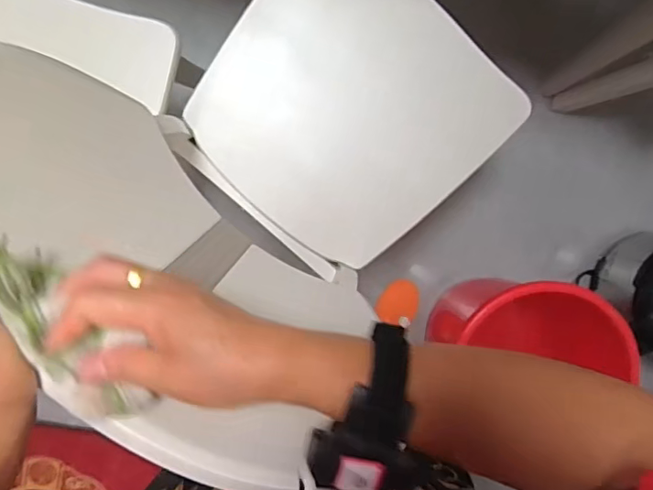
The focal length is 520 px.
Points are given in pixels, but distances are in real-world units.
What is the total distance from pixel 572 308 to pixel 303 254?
21.30 inches

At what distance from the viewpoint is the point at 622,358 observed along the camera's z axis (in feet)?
2.895

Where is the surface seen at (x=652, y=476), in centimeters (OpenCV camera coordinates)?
(14.5, 10.3, 22.3)

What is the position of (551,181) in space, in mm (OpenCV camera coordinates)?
(545, -152, 1242)

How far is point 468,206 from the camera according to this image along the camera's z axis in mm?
1288

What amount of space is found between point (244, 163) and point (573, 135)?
32.57 inches

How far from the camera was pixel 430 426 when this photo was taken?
10.99 inches

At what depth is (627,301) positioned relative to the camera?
3.451ft

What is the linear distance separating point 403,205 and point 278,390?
0.513 metres

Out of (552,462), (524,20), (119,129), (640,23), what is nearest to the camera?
(552,462)

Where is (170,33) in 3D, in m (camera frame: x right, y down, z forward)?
(-0.208, -0.284, 0.725)

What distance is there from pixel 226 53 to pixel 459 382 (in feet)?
1.986

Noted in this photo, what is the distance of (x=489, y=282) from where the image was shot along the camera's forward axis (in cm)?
117.7

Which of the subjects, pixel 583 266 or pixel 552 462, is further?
pixel 583 266

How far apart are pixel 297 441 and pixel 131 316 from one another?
0.432ft

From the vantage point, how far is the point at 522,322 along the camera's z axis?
1075mm

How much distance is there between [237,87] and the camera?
29.00 inches

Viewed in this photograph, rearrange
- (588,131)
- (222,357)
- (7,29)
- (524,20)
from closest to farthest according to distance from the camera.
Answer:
(222,357)
(7,29)
(588,131)
(524,20)

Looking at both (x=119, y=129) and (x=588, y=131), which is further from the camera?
(x=588, y=131)

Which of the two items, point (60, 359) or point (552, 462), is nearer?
point (552, 462)

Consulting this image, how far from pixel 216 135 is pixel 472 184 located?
735 mm

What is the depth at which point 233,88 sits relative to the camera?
2.418 ft

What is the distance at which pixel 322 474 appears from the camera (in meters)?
0.319
